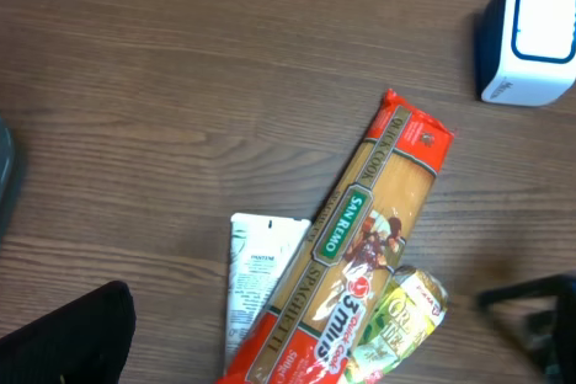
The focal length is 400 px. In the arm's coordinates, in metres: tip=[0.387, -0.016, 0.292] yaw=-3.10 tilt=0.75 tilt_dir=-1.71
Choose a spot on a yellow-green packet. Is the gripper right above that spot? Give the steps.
Yellow-green packet: at (408, 315)
Where the gripper would land: (288, 284)
Gap right in the picture ≈ 0.103 m
Gap up in the picture ≈ -0.025 m
Picture right, in the arm's axes = (cos(yaw), sin(yaw)) = (cos(-3.10), sin(-3.10)) = (-0.999, -0.042)
Picture up, in the arm's axes = (-sin(yaw), cos(yaw)) = (0.042, -0.999)
Move = gap right × picture right + gap up × picture up = 0.103 × (-0.999, -0.042) + (-0.025) × (0.042, -0.999) = (-0.104, 0.021) m
New position = tip + move = (0.387, -0.016) + (-0.104, 0.021) = (0.283, 0.005) m
Distance to move = √((-0.104)² + 0.021²) = 0.106 m
Lined up (within 0.02 m)? 0.106 ≥ 0.02, so no
